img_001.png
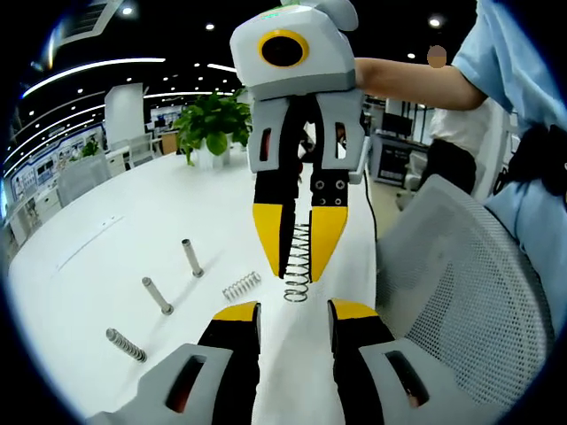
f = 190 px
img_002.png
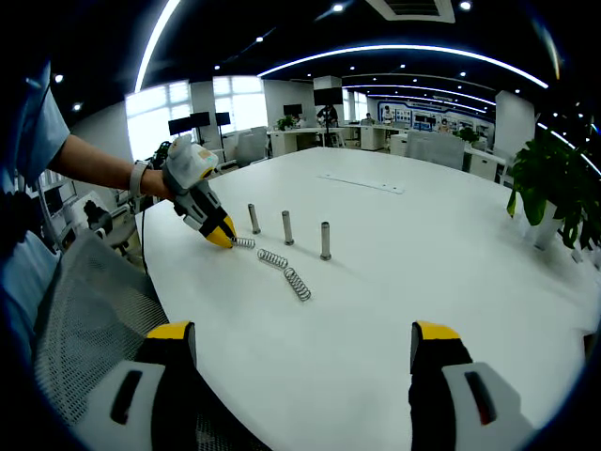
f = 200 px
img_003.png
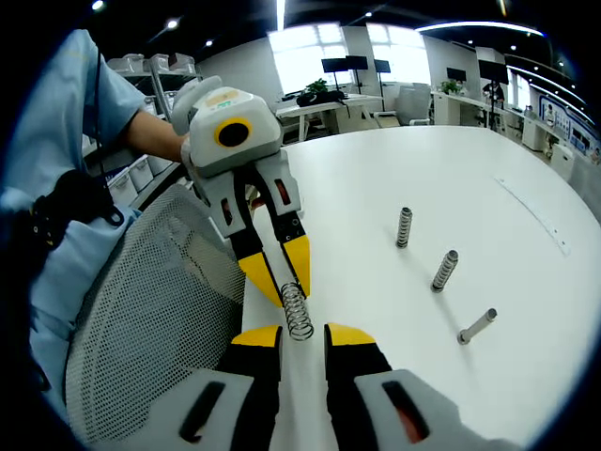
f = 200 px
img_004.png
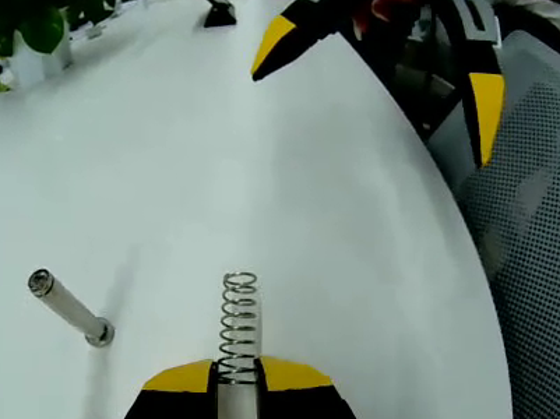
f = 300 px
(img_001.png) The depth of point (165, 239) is 29.3 centimeters.
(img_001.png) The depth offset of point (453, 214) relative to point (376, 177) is -237.6 centimeters.
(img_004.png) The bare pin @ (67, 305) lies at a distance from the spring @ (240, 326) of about 8.4 centimeters.
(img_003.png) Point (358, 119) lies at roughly 231.9 centimeters from the camera.
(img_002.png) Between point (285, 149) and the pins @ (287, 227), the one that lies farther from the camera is point (285, 149).
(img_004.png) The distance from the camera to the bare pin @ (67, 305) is 9.6 centimeters.
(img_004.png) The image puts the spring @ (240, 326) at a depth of 14.0 centimeters.
